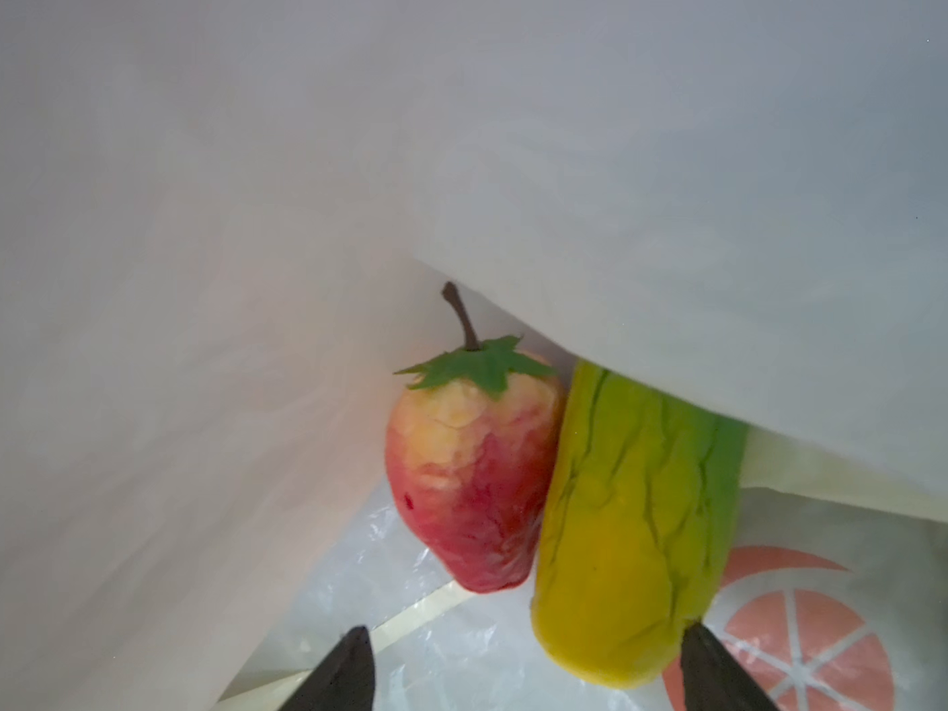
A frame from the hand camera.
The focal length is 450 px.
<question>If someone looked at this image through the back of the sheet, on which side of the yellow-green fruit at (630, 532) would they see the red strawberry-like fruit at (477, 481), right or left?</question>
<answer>right</answer>
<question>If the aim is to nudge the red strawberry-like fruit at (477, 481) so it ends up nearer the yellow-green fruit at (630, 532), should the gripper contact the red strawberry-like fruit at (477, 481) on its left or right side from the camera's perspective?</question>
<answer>left</answer>
